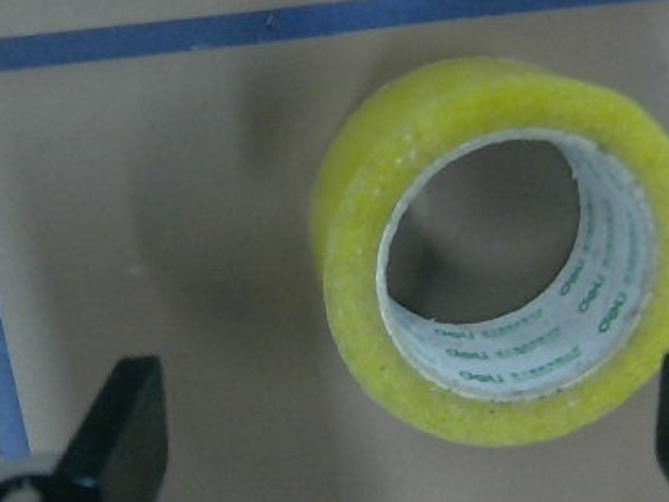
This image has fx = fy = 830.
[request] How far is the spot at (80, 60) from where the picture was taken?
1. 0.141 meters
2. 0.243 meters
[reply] 2
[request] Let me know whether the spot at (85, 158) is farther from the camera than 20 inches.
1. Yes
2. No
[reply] 2
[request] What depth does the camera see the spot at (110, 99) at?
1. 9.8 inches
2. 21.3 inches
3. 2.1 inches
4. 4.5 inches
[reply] 1
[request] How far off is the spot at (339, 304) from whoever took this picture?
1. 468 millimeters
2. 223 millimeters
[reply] 2
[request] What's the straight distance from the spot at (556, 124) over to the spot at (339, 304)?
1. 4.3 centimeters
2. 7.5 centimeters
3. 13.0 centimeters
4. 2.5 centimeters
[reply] 2
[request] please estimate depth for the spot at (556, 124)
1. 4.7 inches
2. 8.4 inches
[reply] 2
